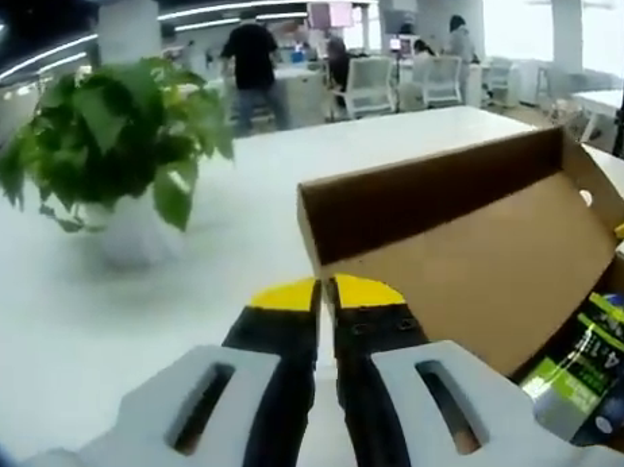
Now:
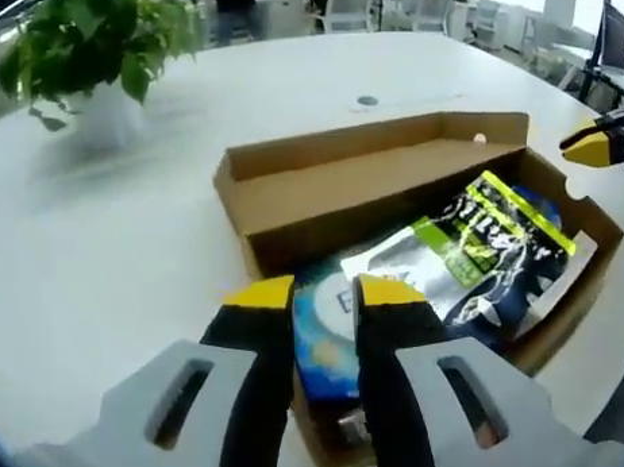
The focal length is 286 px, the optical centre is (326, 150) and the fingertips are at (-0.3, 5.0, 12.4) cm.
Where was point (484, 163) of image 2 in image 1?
[592, 288]
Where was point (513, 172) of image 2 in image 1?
[605, 278]
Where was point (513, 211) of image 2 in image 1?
[617, 326]
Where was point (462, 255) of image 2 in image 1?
[581, 385]
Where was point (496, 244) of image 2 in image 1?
[607, 365]
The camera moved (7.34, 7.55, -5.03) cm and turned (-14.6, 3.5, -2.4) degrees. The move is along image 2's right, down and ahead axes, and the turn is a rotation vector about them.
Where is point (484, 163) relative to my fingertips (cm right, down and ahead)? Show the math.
In image 1: (592, 288)
Lens distortion: too large to triangulate
Depth by eye ≈ 23.5 cm
Right of the camera ≈ 14.5 cm
Down from the camera ≈ 1.3 cm
Offset = (right, down, depth) − fingertips = (14.5, 1.3, 23.5) − (-0.3, 5.0, 12.4) = (14.8, -3.7, 11.1) cm
Between the fingers? no
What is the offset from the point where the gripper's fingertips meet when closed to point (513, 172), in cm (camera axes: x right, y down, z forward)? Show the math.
In image 1: (605, 278)
Lens distortion: too large to triangulate
Depth by eye ≈ 26.4 cm
Right of the camera ≈ 20.5 cm
Down from the camera ≈ 2.4 cm
Offset = (right, down, depth) − fingertips = (20.5, 2.4, 26.4) − (-0.3, 5.0, 12.4) = (20.8, -2.6, 14.0) cm
Between the fingers? no
